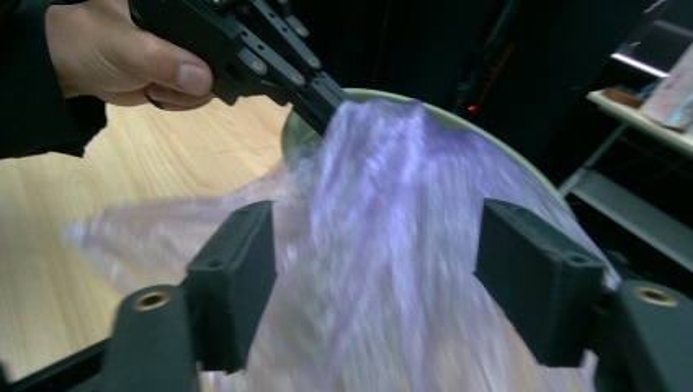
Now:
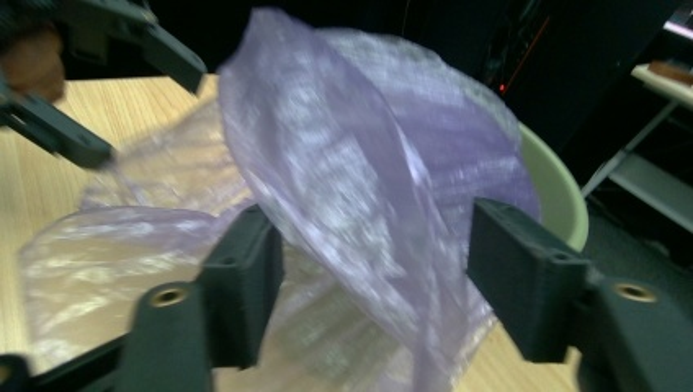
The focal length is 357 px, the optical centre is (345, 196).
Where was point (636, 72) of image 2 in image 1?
[591, 96]
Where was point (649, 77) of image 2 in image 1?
[603, 100]
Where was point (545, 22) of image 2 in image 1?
[508, 48]
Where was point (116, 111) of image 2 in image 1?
[115, 136]
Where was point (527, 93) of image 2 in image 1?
[495, 114]
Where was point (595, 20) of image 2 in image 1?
[553, 48]
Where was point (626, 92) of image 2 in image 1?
[583, 113]
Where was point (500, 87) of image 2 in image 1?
[470, 107]
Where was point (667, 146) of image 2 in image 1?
[621, 162]
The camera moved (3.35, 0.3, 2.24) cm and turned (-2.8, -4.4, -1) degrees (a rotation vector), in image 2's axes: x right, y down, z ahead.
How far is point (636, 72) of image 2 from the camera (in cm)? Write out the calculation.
Match in image 1: (591, 96)
Lens distortion: small
With the camera's turn undone = (591, 96) rotated by (2.8, 4.4, 1) degrees = (640, 75)
Parallax in x = 640 - 636 = 4 px, too small to triangulate
Depth by eye ~ 119.8 cm
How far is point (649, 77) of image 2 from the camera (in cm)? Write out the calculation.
Match in image 1: (603, 100)
Lens distortion: small
With the camera's turn undone = (603, 100) rotated by (2.8, 4.4, 1) degrees = (654, 79)
Parallax in x = 654 - 649 = 5 px, too small to triangulate
Depth by eye ~ 116.2 cm
